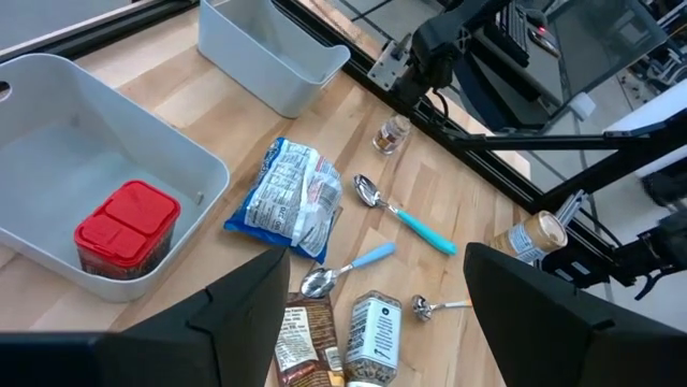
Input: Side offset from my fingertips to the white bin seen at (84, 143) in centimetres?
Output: 27.6 to the left
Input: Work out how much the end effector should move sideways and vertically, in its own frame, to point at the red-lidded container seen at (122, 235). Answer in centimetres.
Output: 17.2 to the left, 5.6 down
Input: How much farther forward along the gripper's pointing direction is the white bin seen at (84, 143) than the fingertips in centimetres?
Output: 24.8
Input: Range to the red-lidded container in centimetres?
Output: 24.9
